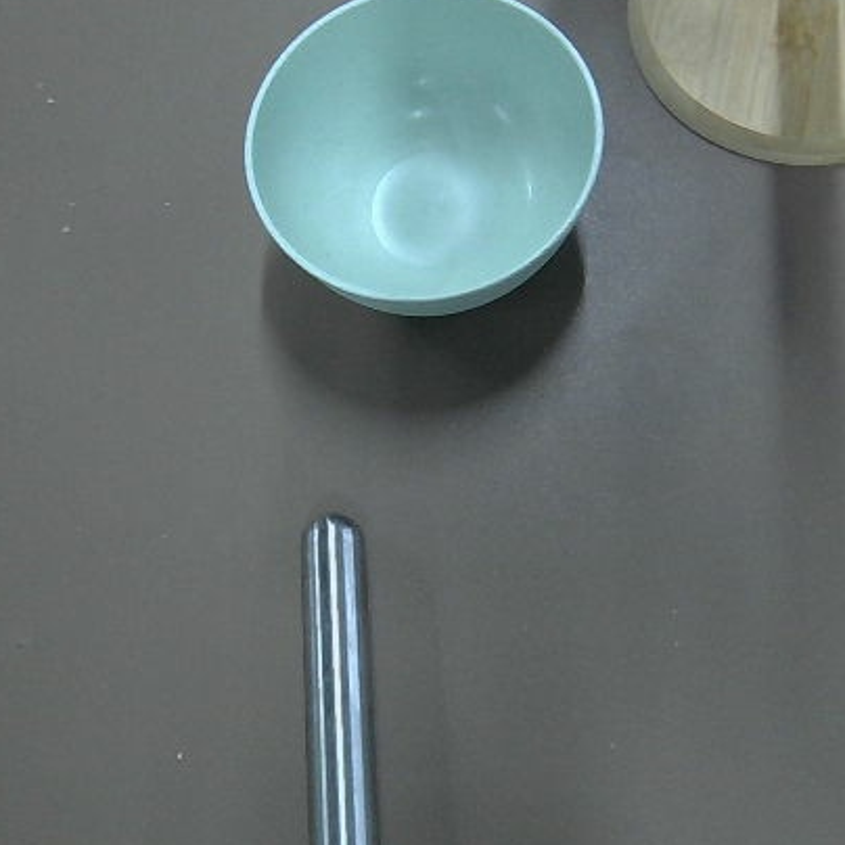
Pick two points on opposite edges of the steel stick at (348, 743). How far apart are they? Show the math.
Real span ~ 2.4 cm
Endpoints: (306, 745), (373, 743)
Span in pixels = sqrt((373 - 306)**2 + (745 - 743)**2) = 67 px
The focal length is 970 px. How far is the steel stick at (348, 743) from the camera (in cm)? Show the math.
Depth = focal length * real span / span in pixels = 970 * 2.4 / 67 = 34.7 cm
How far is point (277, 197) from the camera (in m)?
0.372
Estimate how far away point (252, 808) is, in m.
0.359
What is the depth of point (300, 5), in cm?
44.8
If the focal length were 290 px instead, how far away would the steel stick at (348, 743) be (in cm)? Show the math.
Depth = focal length * real span / span in pixels = 290 * 2.4 / 67 = 10.4 cm
